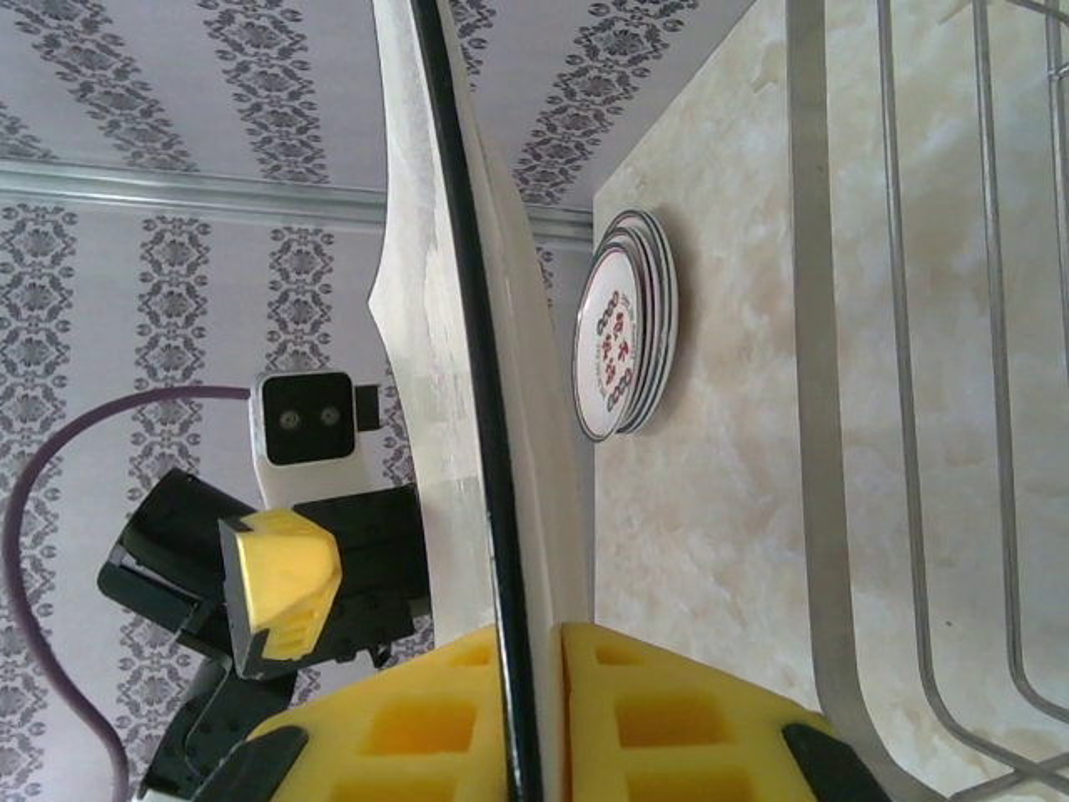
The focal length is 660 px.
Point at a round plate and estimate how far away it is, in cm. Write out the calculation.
Position in the image: (610, 333)
Edges: (594, 440), (621, 248)
Size in pixels = √((621 − 594)² + (440 − 248)²) = 194 px
Actual size ≈ 17.5 cm
Distance = focal length × actual size ÷ size in pixels = 660 × 17.5 ÷ 194 = 59.5 cm
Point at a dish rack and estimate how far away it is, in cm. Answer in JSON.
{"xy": [807, 40], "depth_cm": 21.1}
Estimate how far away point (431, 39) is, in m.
0.078
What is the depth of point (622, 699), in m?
0.070
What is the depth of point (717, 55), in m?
0.490
